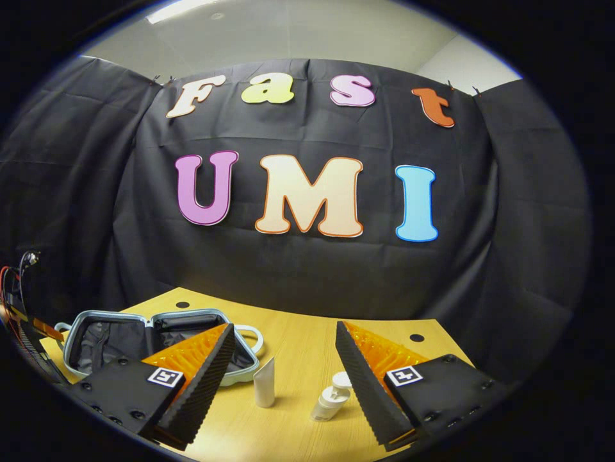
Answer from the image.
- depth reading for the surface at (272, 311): 70.4 cm
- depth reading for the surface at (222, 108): 74.7 cm
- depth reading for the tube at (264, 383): 23.3 cm
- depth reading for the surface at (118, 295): 74.3 cm
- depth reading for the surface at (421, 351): 46.0 cm
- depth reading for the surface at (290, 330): 59.2 cm
